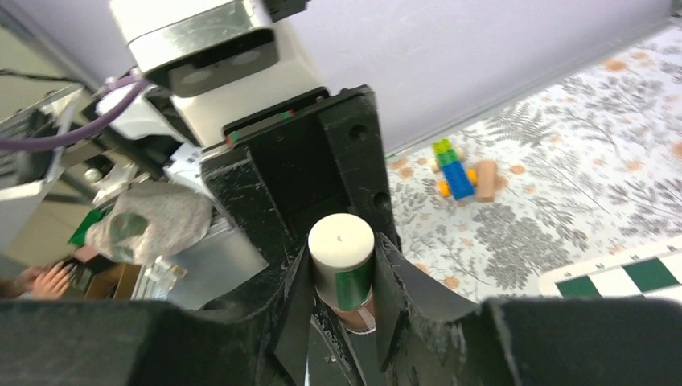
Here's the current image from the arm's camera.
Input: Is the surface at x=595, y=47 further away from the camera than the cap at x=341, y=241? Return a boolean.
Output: true
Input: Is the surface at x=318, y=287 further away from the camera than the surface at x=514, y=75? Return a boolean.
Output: false
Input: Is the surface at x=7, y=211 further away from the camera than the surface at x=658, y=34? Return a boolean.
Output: true
